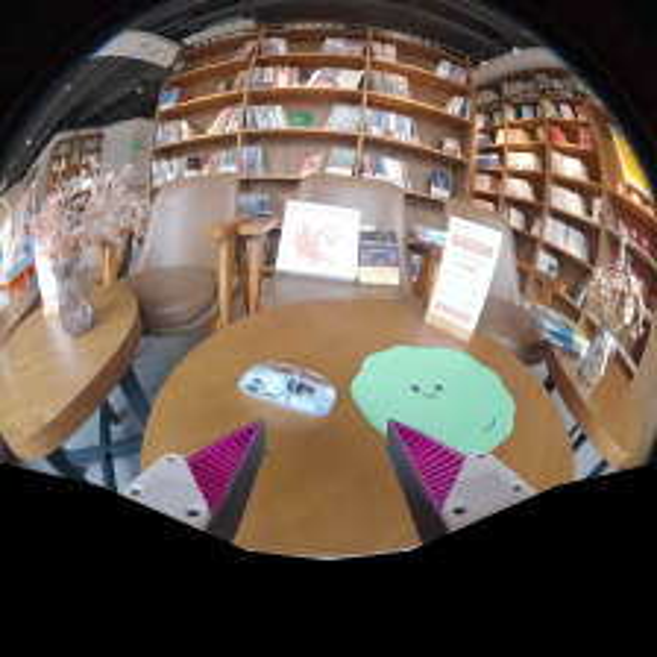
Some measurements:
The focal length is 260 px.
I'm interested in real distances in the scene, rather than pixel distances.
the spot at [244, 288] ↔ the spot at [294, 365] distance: 95.9 cm
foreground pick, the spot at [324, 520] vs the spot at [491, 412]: the spot at [324, 520]
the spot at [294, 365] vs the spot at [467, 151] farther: the spot at [467, 151]
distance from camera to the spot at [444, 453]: 10.4 cm
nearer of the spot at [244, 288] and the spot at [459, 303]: the spot at [459, 303]
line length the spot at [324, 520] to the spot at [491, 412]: 26.3 cm
